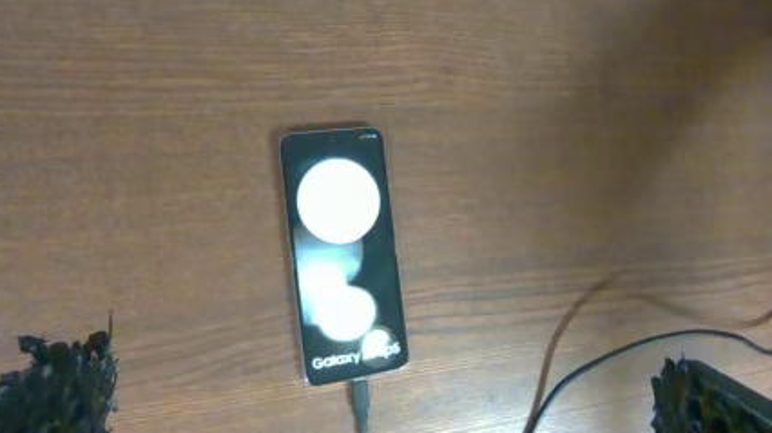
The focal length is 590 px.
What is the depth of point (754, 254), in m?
0.509
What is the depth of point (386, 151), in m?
0.417
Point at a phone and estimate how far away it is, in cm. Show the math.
Position in the image: (345, 267)
Edge pixels: (329, 128), (357, 377)
Size in pixels = sqrt((357 - 329)^2 + (377 - 128)^2) = 251 px
True size ≈ 16.7 cm
Depth = focal length * true size / size in pixels = 590 * 16.7 / 251 = 39.3 cm
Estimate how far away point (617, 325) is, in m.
0.459
